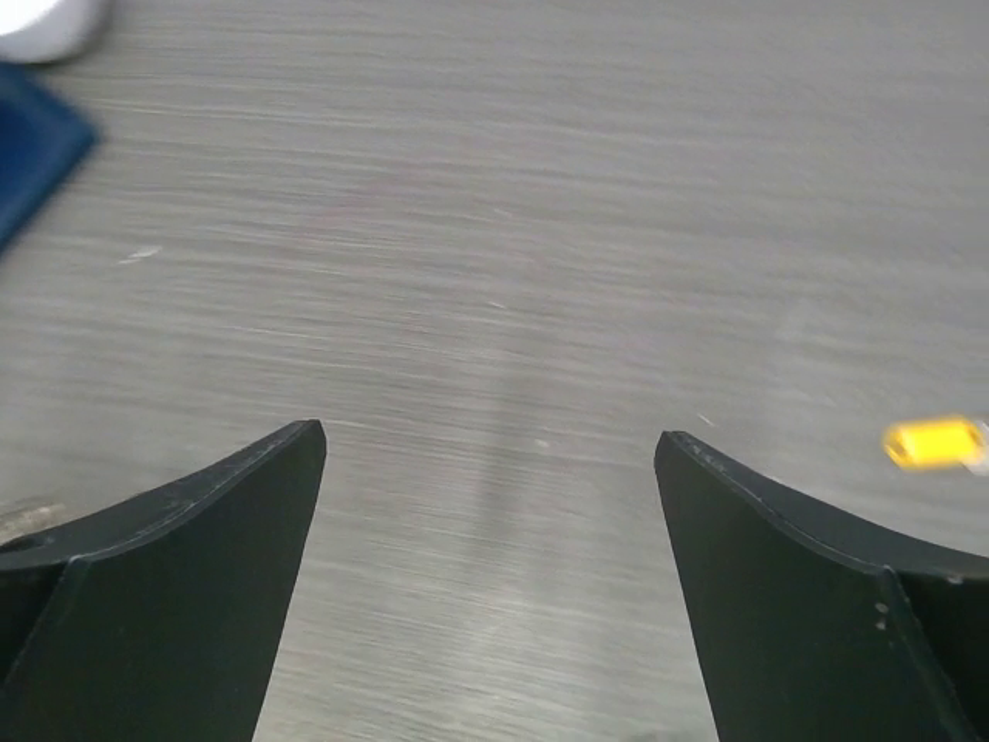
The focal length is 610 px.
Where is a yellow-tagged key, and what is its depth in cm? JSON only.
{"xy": [943, 441], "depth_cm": 32.1}
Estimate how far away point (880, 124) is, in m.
0.370
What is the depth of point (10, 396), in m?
0.396
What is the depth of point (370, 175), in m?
0.405
